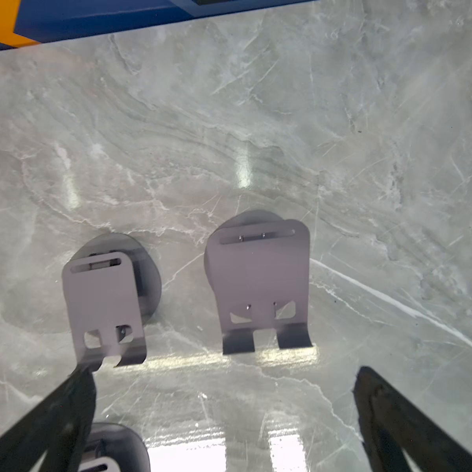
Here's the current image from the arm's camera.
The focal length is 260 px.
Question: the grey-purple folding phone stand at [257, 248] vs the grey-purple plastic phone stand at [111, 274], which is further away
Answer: the grey-purple plastic phone stand

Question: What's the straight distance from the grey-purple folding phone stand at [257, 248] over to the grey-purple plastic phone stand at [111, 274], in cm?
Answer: roughly 12.9 centimeters

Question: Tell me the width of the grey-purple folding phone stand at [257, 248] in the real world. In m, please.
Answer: roughly 0.061 meters

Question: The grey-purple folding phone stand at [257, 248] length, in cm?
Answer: roughly 9.4 centimeters

